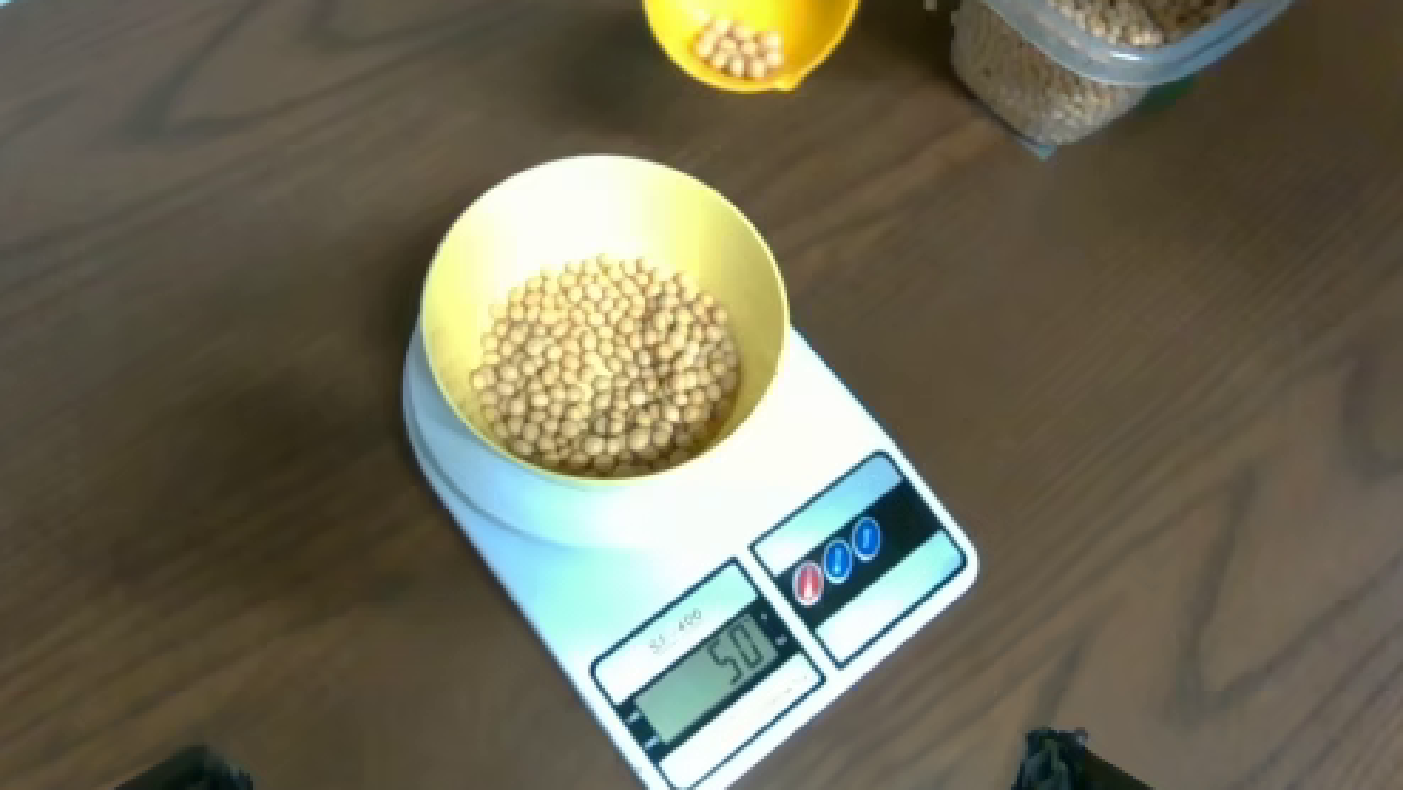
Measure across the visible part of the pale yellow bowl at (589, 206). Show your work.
Actual size ≈ 11.8 cm
Edges: (482, 440), (723, 199)
Size in pixels = sqrt((723 - 482)^2 + (440 - 199)^2) = 341 px
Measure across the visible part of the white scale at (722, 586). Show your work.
Actual size ≈ 15.1 cm
Edges: (516, 602), (827, 369)
Size in pixels = sqrt((827 - 516)^2 + (602 - 369)^2) = 389 px
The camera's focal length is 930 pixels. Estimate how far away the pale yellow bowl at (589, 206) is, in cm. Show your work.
Depth = focal length * actual size / size in pixels = 930 * 11.8 / 341 = 32.2 cm
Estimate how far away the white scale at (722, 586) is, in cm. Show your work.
Depth = focal length * actual size / size in pixels = 930 * 15.1 / 389 = 36.1 cm
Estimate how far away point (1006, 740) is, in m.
0.344
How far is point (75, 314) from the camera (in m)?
0.381
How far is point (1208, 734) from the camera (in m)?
0.349
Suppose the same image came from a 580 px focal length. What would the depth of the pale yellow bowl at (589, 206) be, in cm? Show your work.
Depth = focal length * actual size / size in pixels = 580 * 11.8 / 341 = 20.1 cm
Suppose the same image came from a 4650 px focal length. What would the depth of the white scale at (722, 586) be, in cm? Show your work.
Depth = focal length * actual size / size in pixels = 4650 * 15.1 / 389 = 180.5 cm
